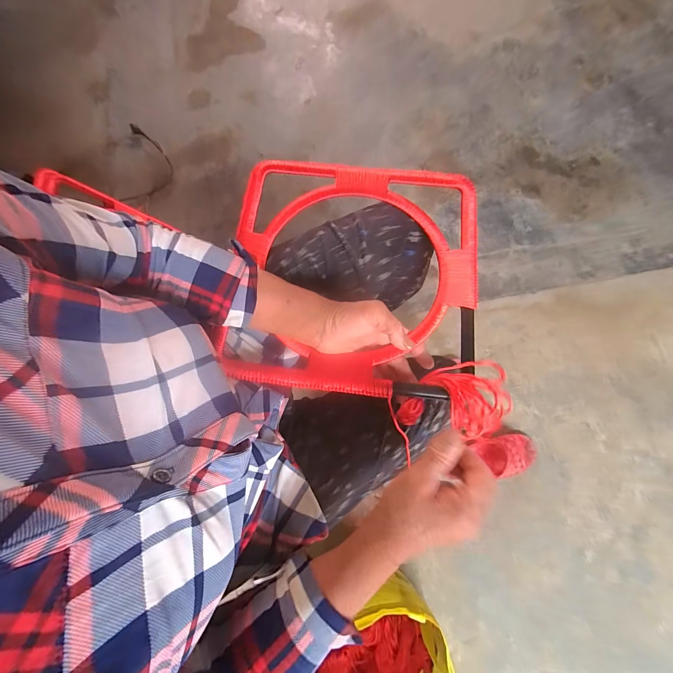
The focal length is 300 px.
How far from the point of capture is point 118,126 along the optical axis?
3.452 ft

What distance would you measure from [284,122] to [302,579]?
4.248ft

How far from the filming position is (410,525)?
0.27 metres

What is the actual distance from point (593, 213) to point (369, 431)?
3.667 feet

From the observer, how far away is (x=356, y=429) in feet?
1.30

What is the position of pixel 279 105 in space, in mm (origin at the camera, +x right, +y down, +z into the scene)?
(-207, -834, 1090)

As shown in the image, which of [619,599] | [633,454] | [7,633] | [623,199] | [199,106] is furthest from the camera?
[199,106]

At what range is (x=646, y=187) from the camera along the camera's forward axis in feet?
3.26

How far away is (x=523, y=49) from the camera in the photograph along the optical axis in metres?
1.09

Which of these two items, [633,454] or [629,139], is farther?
[629,139]

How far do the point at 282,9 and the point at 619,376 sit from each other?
6.001ft

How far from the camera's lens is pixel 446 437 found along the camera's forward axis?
291 millimetres

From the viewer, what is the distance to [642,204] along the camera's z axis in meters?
0.98

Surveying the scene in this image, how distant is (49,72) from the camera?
110.1 cm

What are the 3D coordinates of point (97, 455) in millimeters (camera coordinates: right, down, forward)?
(-148, 73, 186)

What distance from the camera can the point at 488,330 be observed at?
0.82 meters

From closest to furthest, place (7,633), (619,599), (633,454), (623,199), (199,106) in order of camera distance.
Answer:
(7,633)
(619,599)
(633,454)
(623,199)
(199,106)

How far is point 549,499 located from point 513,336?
40.4cm

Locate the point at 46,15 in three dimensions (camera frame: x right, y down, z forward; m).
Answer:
(-1.111, -1.230, 1.157)

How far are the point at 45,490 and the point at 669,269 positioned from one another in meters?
1.36

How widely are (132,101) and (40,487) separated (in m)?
1.44

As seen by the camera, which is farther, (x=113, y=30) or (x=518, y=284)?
(x=113, y=30)
